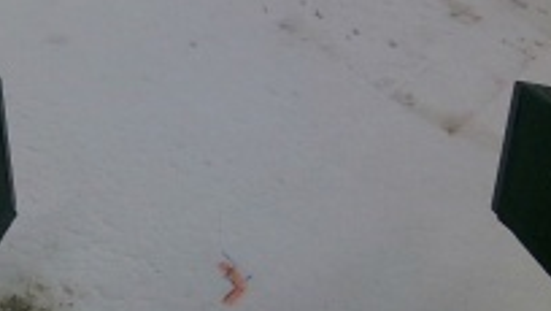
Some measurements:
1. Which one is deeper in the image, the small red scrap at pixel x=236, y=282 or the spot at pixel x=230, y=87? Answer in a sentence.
Of the two, the spot at pixel x=230, y=87 and the small red scrap at pixel x=236, y=282, the farther is the spot at pixel x=230, y=87.
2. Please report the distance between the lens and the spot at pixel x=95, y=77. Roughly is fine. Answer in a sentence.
The range from the camera to the spot at pixel x=95, y=77 is 7 inches.
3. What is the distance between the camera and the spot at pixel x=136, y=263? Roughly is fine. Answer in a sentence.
The spot at pixel x=136, y=263 appears at a camera distance of 6 inches.
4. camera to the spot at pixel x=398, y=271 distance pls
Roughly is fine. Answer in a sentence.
The distance between the camera and the spot at pixel x=398, y=271 comes out to 6 inches.
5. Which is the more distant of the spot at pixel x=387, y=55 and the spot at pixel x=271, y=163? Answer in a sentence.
Of the two, the spot at pixel x=387, y=55 and the spot at pixel x=271, y=163, the farther is the spot at pixel x=387, y=55.
